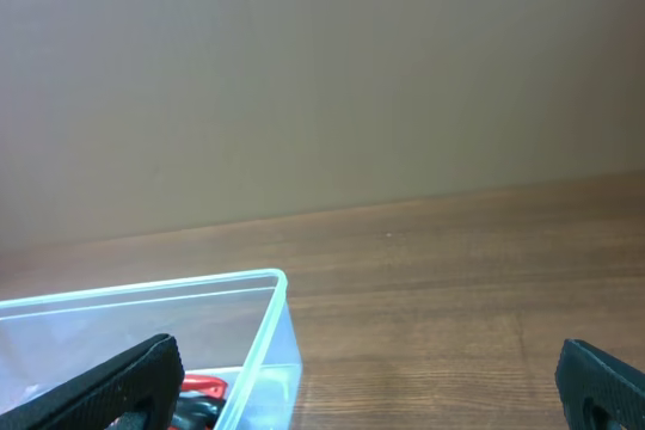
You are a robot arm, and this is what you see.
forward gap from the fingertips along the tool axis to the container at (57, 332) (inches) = 8.1
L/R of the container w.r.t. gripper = left
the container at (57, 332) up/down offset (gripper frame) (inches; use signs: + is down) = 7.0
